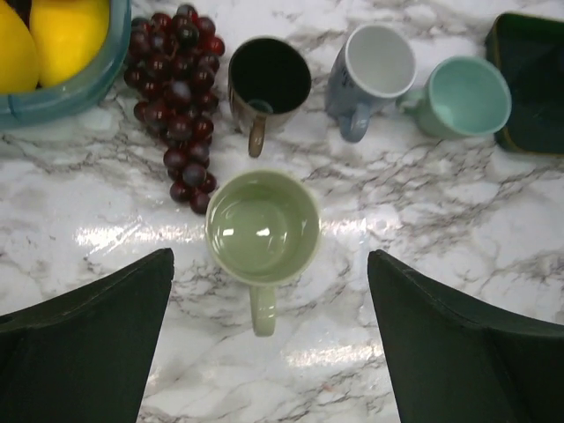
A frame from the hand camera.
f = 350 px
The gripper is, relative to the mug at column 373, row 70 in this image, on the left.
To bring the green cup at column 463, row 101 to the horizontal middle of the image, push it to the left.
